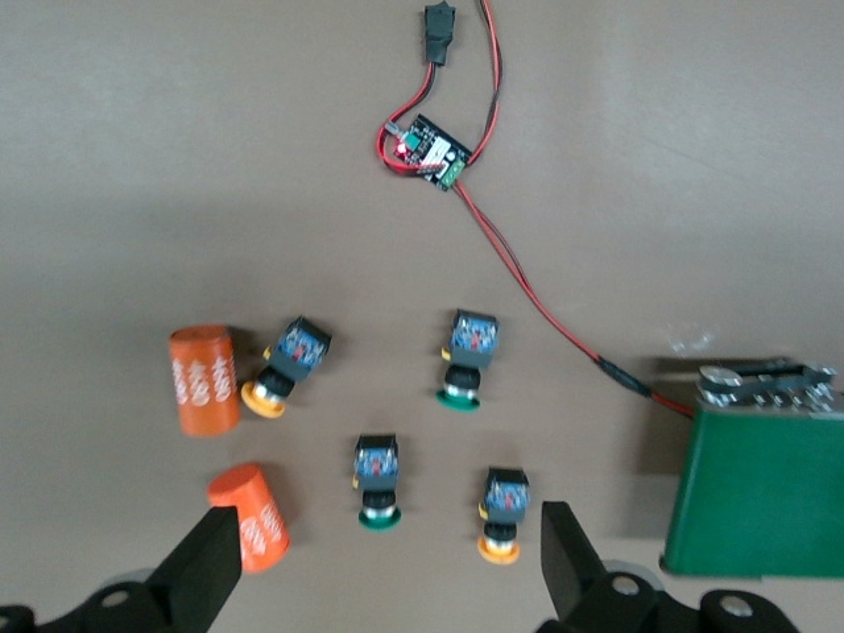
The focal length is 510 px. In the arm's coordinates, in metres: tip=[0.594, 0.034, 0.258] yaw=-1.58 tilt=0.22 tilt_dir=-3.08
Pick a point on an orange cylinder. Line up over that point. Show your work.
Orange cylinder: at (201, 348)
Where the gripper would land: (407, 300)
Offset right in the picture ≈ -0.158 m
Offset up in the picture ≈ -0.023 m
Picture right, in the arm's axes = (cos(yaw), sin(yaw)) = (cos(-1.58), sin(-1.58)) = (-0.009, -1.000)
Picture up, in the arm's axes = (-sin(yaw), cos(yaw)) = (1.000, -0.009)
Move = offset right × picture right + offset up × picture up = -0.158 × (-0.009, -1.000) + (-0.023) × (1.000, -0.009) = (-0.022, 0.158) m
Goal = tip + move = (0.594, 0.034) + (-0.022, 0.158) = (0.572, 0.192) m
Distance to move = √((-0.022)² + 0.158²) = 0.160 m
Already lined up (within 0.02 m)? 0.160 ≥ 0.02, so no
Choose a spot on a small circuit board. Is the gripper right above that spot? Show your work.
Small circuit board: at (426, 145)
Where the gripper would land: (407, 300)
Offset right in the picture ≈ 0.018 m
Offset up in the picture ≈ 0.119 m
Picture right, in the arm's axes = (cos(yaw), sin(yaw)) = (cos(-1.58), sin(-1.58)) = (-0.009, -1.000)
Picture up, in the arm's axes = (-sin(yaw), cos(yaw)) = (1.000, -0.009)
Move = offset right × picture right + offset up × picture up = 0.018 × (-0.009, -1.000) + 0.119 × (1.000, -0.009) = (0.119, -0.019) m
Goal = tip + move = (0.594, 0.034) + (0.119, -0.019) = (0.713, 0.015) m
Distance to move = √(0.119² + (-0.019)²) = 0.121 m
Lined up (within 0.02 m)? 0.121 ≥ 0.02, so no
